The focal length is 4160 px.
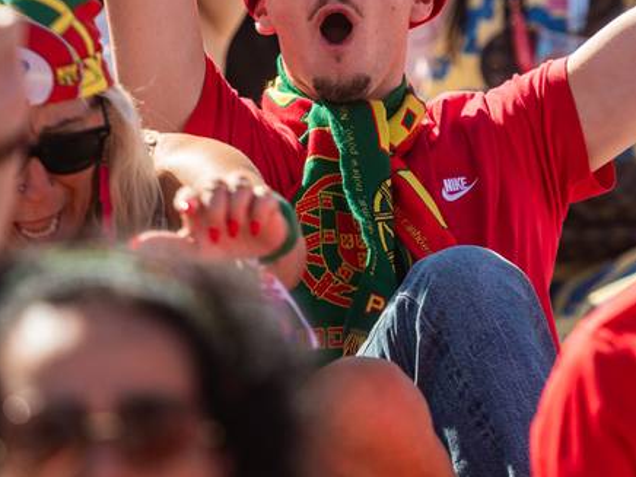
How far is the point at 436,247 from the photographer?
774 centimetres

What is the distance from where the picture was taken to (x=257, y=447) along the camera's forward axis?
466 cm

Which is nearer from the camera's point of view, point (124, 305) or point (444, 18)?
point (124, 305)

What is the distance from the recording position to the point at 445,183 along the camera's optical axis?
7.98 meters

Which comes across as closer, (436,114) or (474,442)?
(474,442)

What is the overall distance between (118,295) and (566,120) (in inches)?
138

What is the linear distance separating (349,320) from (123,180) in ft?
2.65

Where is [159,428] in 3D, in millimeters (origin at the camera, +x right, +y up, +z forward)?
(-165, -198, 4360)

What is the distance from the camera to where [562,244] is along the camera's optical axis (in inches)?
415

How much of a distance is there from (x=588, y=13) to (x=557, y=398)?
5.53 metres

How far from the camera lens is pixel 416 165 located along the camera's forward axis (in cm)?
803

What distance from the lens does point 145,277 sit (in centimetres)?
471

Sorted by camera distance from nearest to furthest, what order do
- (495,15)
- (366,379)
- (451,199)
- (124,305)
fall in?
(124,305) → (366,379) → (451,199) → (495,15)

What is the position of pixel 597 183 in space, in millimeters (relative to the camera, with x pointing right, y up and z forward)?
(550, 109, 8180)

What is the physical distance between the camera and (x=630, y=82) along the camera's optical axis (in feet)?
25.9

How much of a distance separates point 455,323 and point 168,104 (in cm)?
145

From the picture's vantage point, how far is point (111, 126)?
23.1ft

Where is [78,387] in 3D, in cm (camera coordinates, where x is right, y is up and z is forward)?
(-25, -16, 437)

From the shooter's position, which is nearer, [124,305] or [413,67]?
[124,305]

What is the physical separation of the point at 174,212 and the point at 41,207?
304 mm

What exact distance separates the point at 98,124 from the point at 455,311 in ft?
2.28

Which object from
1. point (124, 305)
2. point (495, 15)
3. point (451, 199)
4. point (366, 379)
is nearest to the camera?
point (124, 305)

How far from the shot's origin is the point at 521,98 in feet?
26.6
